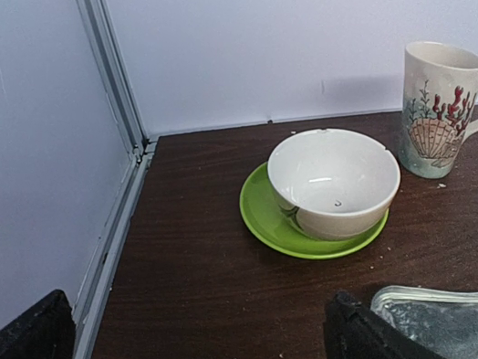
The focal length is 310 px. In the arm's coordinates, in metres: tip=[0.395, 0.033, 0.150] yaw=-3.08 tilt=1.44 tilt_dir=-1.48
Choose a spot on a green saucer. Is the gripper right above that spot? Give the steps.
Green saucer: pixel (261, 219)
Going straight down, the gripper lands: below the image
Gap right in the image ≈ 0.039 m
Gap up in the image ≈ 0.157 m
Image right, in the arm's axes = (cos(yaw), sin(yaw)) = (cos(-3.08), sin(-3.08)) = (-0.998, -0.062)
Image up, in the arm's axes = (-sin(yaw), cos(yaw)) = (0.062, -0.998)
Move = gap right × image right + gap up × image up = 0.039 × (-0.998, -0.062) + 0.157 × (0.062, -0.998) = (-0.029, -0.159) m
New position = tip + move = (0.395, 0.033) + (-0.029, -0.159) = (0.366, -0.126) m
Distance to move = √((-0.029)² + (-0.159)²) = 0.162 m
Lined up (within 0.02 m)? 0.162 ≥ 0.02, so no
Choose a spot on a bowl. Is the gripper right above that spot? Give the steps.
Bowl: pixel (334, 181)
Going straight down, the gripper lands: below the image
Gap right in the image ≈ 0.120 m
Gap up in the image ≈ 0.183 m
Image right, in the arm's axes = (cos(yaw), sin(yaw)) = (cos(-3.08), sin(-3.08)) = (-0.998, -0.062)
Image up, in the arm's axes = (-sin(yaw), cos(yaw)) = (0.062, -0.998)
Move = gap right × image right + gap up × image up = 0.120 × (-0.998, -0.062) + 0.183 × (0.062, -0.998) = (-0.108, -0.190) m
New position = tip + move = (0.395, 0.033) + (-0.108, -0.190) = (0.287, -0.157) m
Distance to move = √((-0.108)² + (-0.190)²) = 0.219 m
Lined up (within 0.02 m)? 0.219 ≥ 0.02, so no
